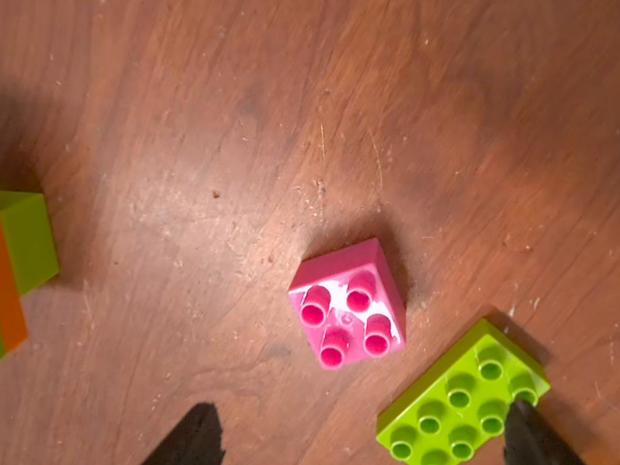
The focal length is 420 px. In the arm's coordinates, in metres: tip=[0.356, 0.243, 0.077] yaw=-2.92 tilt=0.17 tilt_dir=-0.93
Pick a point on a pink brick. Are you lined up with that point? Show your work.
Pink brick: at (345, 297)
Going straight down, the gripper lands at: (380, 315)
Gap right in the picture ≈ -0.012 m
Gap up in the picture ≈ 0.004 m
Picture right, in the arm's axes = (cos(yaw), sin(yaw)) = (cos(-2.92), sin(-2.92)) = (-0.976, -0.220)
Picture up, in the arm's axes = (-sin(yaw), cos(yaw)) = (0.220, -0.976)
Move = gap right × picture right + gap up × picture up = -0.012 × (-0.976, -0.220) + 0.004 × (0.220, -0.976) = (0.013, -0.001) m
New position = tip + move = (0.356, 0.243) + (0.013, -0.001) = (0.369, 0.242) m
Length of the move = √(0.013² + (-0.001)²) = 0.013 m
Lined up (within 0.02 m)? 0.013 < 0.02, so yes
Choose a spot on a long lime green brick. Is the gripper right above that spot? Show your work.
Long lime green brick: at (448, 413)
Going straight down, the gripper lands at: (380, 315)
Gap right in the picture ≈ 0.026 m
Gap up in the picture ≈ -0.046 m
Picture right, in the arm's axes = (cos(yaw), sin(yaw)) = (cos(-2.92), sin(-2.92)) = (-0.976, -0.220)
Picture up, in the arm's axes = (-sin(yaw), cos(yaw)) = (0.220, -0.976)
Move = gap right × picture right + gap up × picture up = 0.026 × (-0.976, -0.220) + (-0.046) × (0.220, -0.976) = (-0.035, 0.039) m
New position = tip + move = (0.356, 0.243) + (-0.035, 0.039) = (0.321, 0.282) m
Length of the move = √((-0.035)² + 0.039²) = 0.052 m
Lined up (within 0.02 m)? 0.052 ≥ 0.02, so no
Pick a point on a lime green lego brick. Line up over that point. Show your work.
Lime green lego brick: at (22, 206)
Going straight down, the gripper lands at: (380, 315)
Gap right in the picture ≈ -0.131 m
Gap up in the picture ≈ 0.027 m
Picture right, in the arm's axes = (cos(yaw), sin(yaw)) = (cos(-2.92), sin(-2.92)) = (-0.976, -0.220)
Picture up, in the arm's axes = (-sin(yaw), cos(yaw)) = (0.220, -0.976)
Move = gap right × picture right + gap up × picture up = -0.131 × (-0.976, -0.220) + 0.027 × (0.220, -0.976) = (0.134, 0.002) m
New position = tip + move = (0.356, 0.243) + (0.134, 0.002) = (0.490, 0.245) m
Length of the move = √(0.134² + 0.002²) = 0.134 m
Lined up to begin with (within 0.02 m)? 0.134 ≥ 0.02, so no
